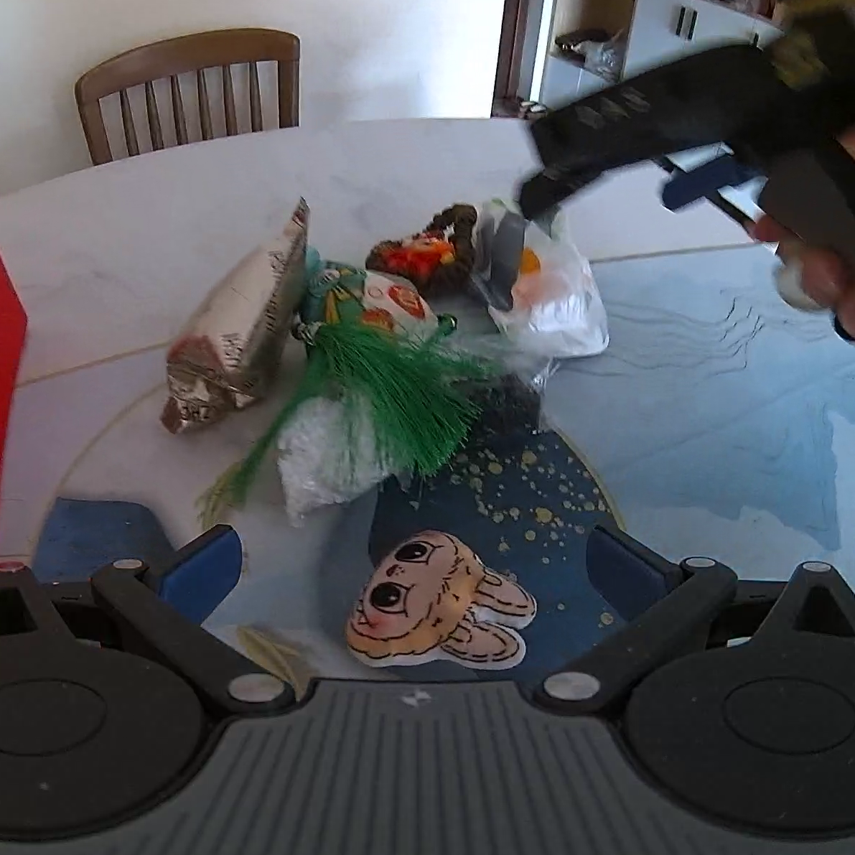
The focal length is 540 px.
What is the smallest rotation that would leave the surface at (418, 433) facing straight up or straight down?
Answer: 35°.
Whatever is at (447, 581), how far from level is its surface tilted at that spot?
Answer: 9°.
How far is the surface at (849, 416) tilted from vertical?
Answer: 90°.
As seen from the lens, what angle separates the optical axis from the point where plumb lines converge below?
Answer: 39°.
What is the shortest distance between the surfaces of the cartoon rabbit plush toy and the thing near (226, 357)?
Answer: 82 mm.
